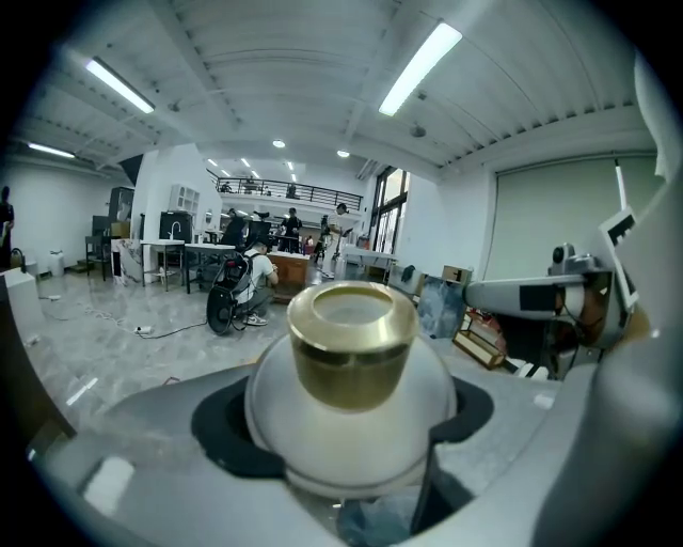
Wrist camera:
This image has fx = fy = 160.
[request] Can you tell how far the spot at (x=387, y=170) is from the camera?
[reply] 517.2 cm
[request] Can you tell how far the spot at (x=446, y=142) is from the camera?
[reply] 169.3 cm
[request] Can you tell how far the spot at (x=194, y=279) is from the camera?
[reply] 198.9 cm
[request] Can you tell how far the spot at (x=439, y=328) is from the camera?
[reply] 182.2 cm
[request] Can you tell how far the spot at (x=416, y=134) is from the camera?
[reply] 137.5 cm
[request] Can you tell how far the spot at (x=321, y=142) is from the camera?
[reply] 205.7 cm
